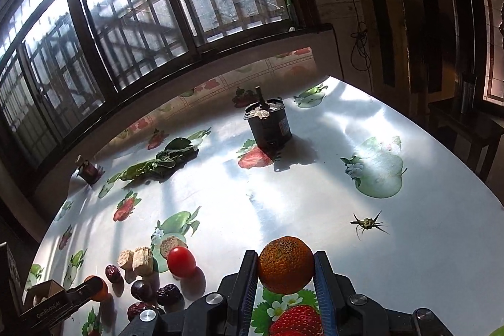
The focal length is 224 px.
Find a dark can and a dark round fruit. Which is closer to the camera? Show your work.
Dark can: pixel (269, 123), depth: about 30.0 cm
Dark round fruit: pixel (141, 289), depth: about 18.3 cm
Depths: 18.3 < 30.0
Answer: dark round fruit
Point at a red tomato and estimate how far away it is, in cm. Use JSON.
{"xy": [180, 261], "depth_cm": 19.1}
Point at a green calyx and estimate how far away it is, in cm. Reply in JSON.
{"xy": [366, 223], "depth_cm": 19.5}
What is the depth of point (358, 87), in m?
1.217
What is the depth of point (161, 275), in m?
0.214
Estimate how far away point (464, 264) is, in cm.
13.3
